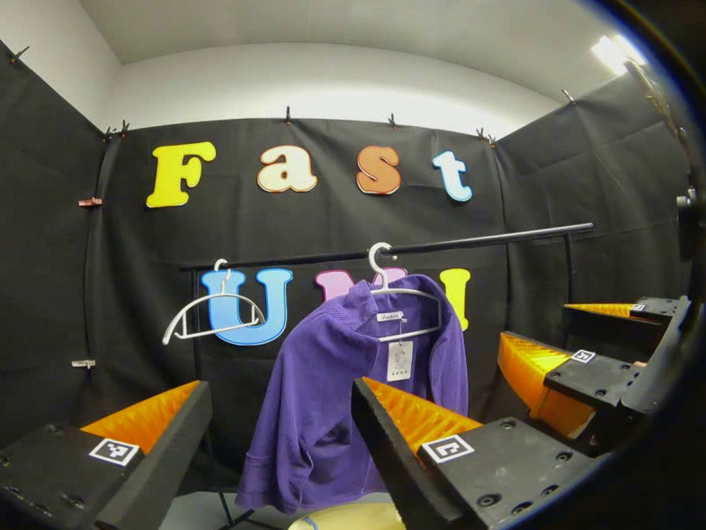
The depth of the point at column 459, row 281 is 118 cm.
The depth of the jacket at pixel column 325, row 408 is 44 cm.
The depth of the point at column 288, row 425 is 41 cm.
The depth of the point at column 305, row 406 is 43 cm.
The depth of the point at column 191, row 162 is 96 cm.
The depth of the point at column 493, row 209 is 130 cm.
